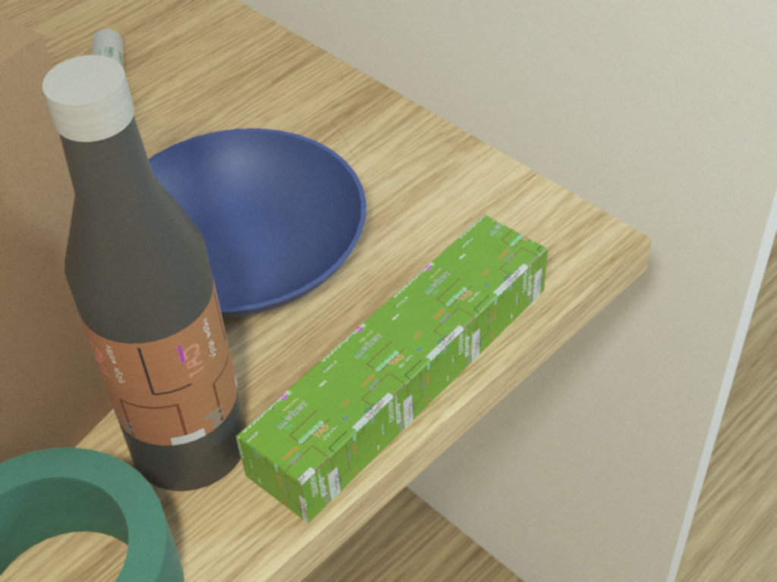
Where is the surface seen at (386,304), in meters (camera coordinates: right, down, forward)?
(-0.001, 0.007, 0.606)

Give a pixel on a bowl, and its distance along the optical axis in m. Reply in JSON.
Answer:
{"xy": [265, 211], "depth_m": 0.703}

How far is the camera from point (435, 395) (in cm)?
60.5

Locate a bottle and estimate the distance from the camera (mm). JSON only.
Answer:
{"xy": [143, 287], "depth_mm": 470}

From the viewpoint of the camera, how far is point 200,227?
696mm

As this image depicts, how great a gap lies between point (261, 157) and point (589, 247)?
0.207 meters

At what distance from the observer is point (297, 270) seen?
0.668 meters

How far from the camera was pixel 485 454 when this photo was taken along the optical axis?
4.292ft

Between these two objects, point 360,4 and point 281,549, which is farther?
point 360,4

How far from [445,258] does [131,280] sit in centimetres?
20.8

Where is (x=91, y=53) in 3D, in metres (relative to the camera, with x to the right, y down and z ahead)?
(-0.212, -0.170, 0.827)

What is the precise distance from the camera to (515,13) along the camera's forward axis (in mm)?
863

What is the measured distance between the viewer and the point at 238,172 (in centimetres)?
71.4

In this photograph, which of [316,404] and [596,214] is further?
[596,214]

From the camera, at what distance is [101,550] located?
55.5 centimetres

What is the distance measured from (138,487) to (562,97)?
49.3 cm

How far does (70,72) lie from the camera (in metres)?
0.428

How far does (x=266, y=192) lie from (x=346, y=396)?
0.191 m

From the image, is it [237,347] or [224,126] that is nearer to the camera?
[237,347]
